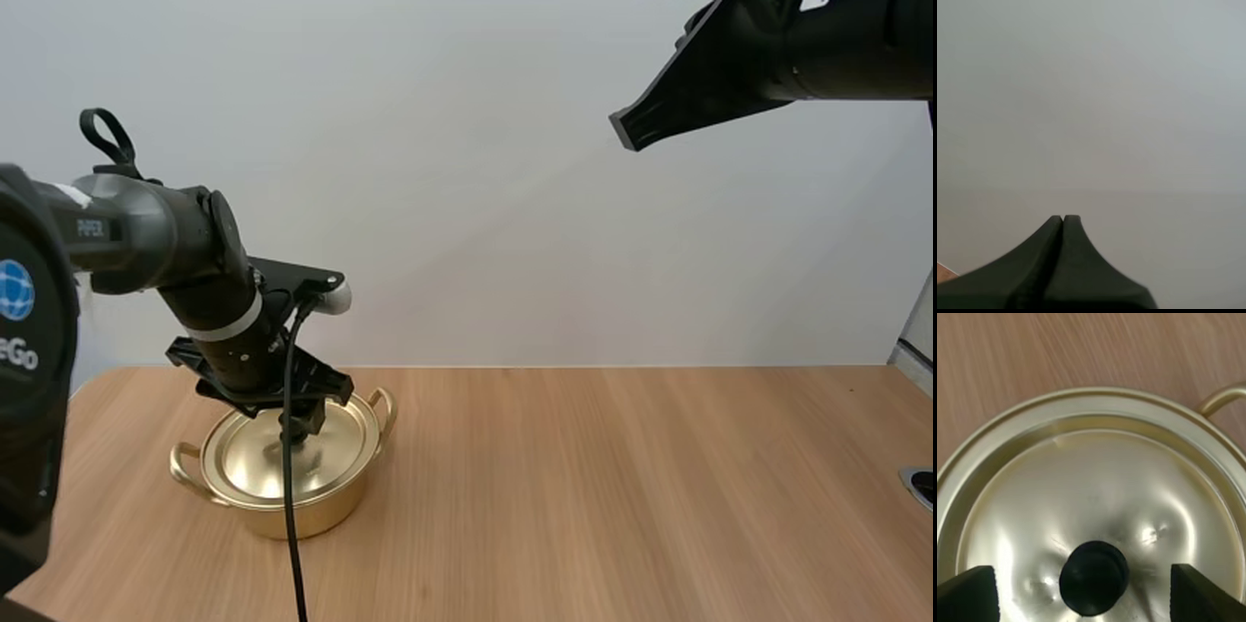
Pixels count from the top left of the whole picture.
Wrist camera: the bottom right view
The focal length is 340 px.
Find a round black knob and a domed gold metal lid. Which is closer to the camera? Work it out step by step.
Round black knob: at (1094, 577), depth ≈ 12.7 cm
Domed gold metal lid: at (1095, 483), depth ≈ 15.7 cm
Compare the depths: 12.7 < 15.7
Closer to the camera: round black knob
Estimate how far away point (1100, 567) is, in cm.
12.7
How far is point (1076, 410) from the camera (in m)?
0.156
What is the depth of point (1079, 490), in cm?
15.6
